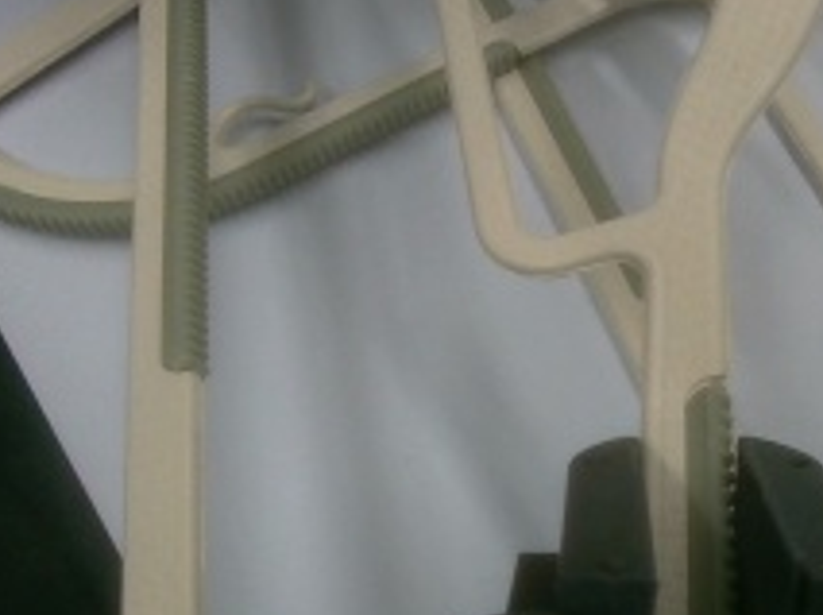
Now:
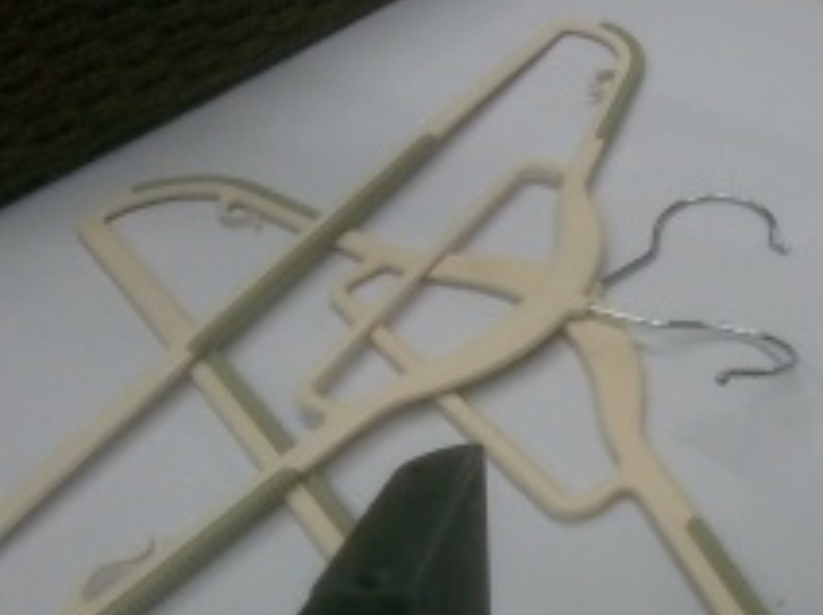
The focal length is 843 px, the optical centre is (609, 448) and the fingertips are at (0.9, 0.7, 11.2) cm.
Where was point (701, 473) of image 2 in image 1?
out of view
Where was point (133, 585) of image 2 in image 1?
[287, 144]
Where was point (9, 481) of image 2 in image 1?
out of view
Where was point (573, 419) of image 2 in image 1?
out of view
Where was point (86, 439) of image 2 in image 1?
out of view
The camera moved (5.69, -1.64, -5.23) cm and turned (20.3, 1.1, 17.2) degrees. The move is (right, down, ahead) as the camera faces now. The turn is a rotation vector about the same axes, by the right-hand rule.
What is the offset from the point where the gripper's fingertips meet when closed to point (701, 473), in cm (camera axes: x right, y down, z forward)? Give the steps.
Match in image 1: out of view, so can't triangulate
Depth by eye ≈ 25.5 cm
Right of the camera = (x - centre x) * depth / focal length = (701 - 609) * 25.5 / 843 = 2.8 cm
Down from the camera = (y - centre y) * depth / focal length = (473 - 448) * 25.5 / 843 = 0.8 cm
Offset = (right, down, depth) - fingertips = (2.8, 0.8, 25.5) - (0.9, 0.7, 11.2) = (1.9, 0.1, 14.3) cm
Would the fingertips close on that exact spot? no
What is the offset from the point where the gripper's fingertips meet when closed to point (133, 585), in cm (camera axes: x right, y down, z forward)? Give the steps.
Match in image 1: (287, 144)
Lens distortion: small
Without the rotation = (287, 144) rotated by (-20.3, -1.1, -17.2) degrees = (253, 555)
Shift in x = 253 - 133 = 120 px
Pixels from centre = 253 - 609 = -356 px
Depth = (focal length * move right - pixels from centre * move ahead) / shift = (843 * 5.69 - (-356) * (-5.23)) / 120 = (4796.67 - 1861.88) / 120 = 2934.79 / 120 = 24.5 cm
Right of the camera = (x - centre x) * depth / focal length = (133 - 609) * 24.5 / 843 = -13.8 cm
Down from the camera = (y - centre y) * depth / focal length = (585 - 448) * 24.5 / 843 = 4.0 cm
Offset = (right, down, depth) - fingertips = (-13.8, 4.0, 24.5) - (0.9, 0.7, 11.2) = (-14.7, 3.3, 13.3) cm
Would the fingertips close on that exact spot? no
